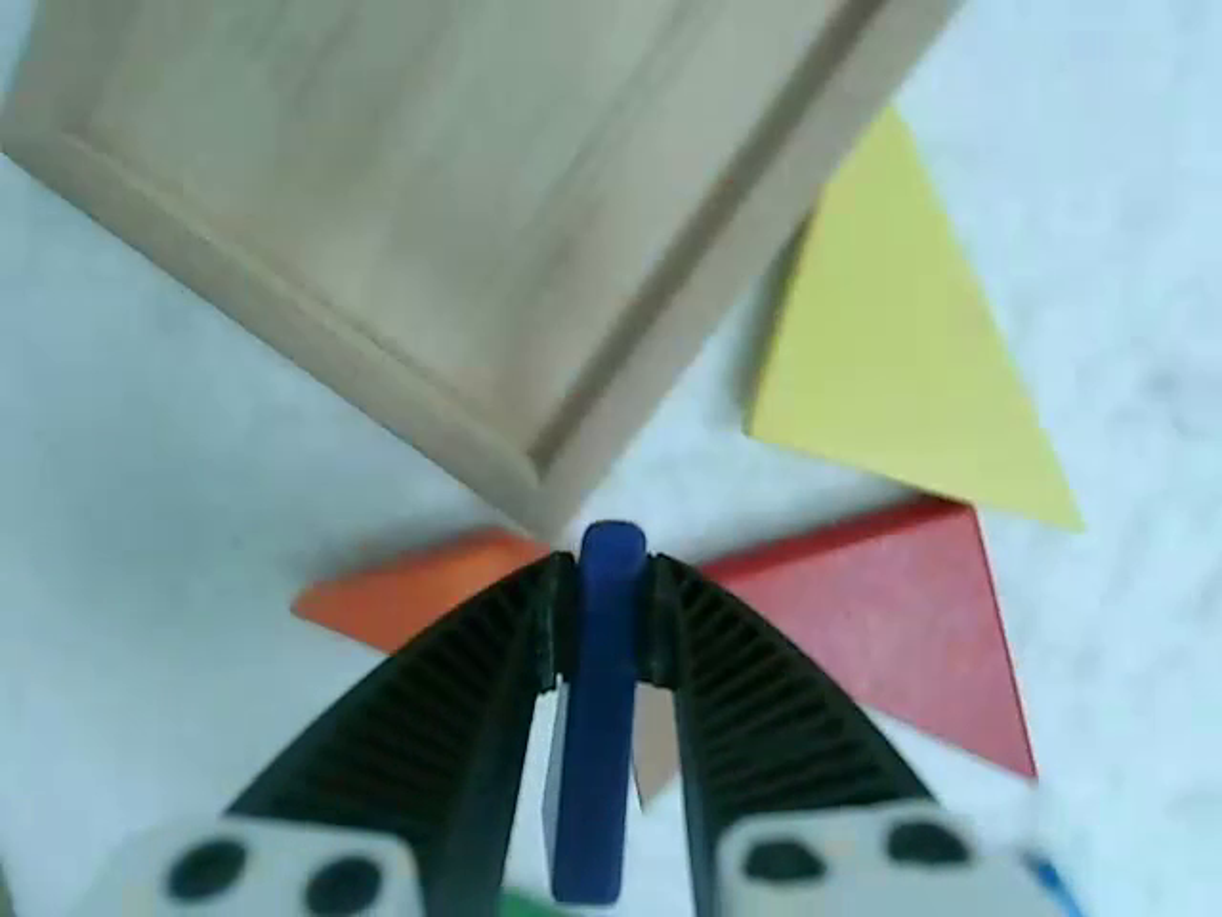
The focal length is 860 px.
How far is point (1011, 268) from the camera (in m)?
0.157
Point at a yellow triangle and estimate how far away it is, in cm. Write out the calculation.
Location: (888, 377)
Edge pixels: (751, 422), (989, 316)
Apparent size = √((989 - 751)² + (422 - 316)²) = 261 px
Actual size ≈ 4.6 cm
Distance = focal length · actual size / apparent size = 860 · 4.6 / 261 = 15.2 cm
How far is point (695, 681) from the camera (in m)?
0.102
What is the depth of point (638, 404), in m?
0.167
